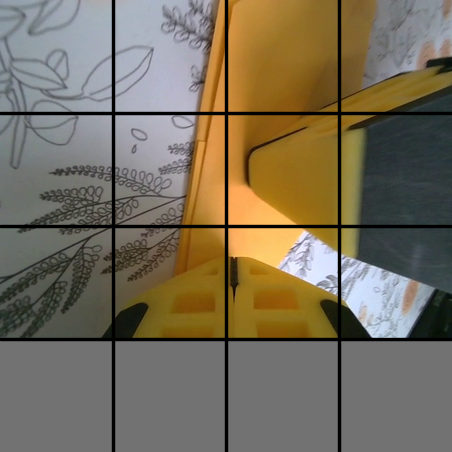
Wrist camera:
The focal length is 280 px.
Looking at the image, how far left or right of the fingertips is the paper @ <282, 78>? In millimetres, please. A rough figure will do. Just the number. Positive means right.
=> 18
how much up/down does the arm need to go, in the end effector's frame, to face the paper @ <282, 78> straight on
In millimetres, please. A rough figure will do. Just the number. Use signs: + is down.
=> -58
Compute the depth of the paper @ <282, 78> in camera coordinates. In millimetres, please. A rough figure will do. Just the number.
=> 100
